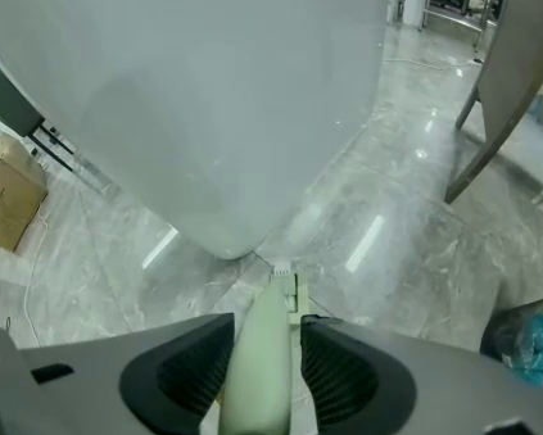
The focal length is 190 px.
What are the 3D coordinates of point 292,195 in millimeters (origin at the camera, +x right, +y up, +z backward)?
(52, 55, -484)

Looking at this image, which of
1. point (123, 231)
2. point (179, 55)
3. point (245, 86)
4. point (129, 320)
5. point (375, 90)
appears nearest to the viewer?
point (179, 55)

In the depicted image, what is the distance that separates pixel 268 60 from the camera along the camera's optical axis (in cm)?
21.1

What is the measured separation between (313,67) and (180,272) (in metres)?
0.564

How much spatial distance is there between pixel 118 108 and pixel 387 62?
1383 mm

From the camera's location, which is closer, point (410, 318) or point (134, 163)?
point (134, 163)

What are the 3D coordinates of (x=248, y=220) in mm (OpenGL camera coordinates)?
(-47, -5, -390)

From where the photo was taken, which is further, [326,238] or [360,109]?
[360,109]

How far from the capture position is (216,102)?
0.196 metres

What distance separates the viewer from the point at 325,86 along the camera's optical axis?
13.03 inches

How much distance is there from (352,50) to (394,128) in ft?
1.305

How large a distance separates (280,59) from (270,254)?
40.1 centimetres

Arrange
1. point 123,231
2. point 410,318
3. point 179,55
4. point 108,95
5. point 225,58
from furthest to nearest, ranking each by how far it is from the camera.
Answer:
point 123,231, point 410,318, point 225,58, point 179,55, point 108,95

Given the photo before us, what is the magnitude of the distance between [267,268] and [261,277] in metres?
0.027

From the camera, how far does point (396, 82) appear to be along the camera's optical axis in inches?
29.70

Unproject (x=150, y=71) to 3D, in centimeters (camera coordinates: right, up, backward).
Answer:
(-10.4, 12.8, -12.8)

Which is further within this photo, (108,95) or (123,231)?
(123,231)

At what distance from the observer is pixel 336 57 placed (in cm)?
30.2

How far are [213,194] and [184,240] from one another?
326mm

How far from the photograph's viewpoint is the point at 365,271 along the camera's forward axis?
0.419 metres

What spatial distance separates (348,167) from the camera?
1.840ft

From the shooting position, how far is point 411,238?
1.414 feet

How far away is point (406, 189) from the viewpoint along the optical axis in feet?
1.619
